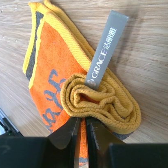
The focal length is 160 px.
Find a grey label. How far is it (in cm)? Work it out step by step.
Pixel: (104, 49)
Edge pixels: (88, 85), (120, 13)
Apparent size = sqrt((120 - 88)**2 + (85 - 13)**2) = 79 px
Actual size ~ 5.4 cm
Depth = focal length * actual size / apparent size = 160 * 5.4 / 79 = 10.9 cm
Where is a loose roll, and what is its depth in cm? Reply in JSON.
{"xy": [102, 102], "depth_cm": 11.9}
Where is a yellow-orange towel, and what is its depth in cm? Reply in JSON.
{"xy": [57, 75], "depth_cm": 17.1}
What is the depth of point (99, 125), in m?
0.109
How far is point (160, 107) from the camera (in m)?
0.109
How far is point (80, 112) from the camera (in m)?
0.120
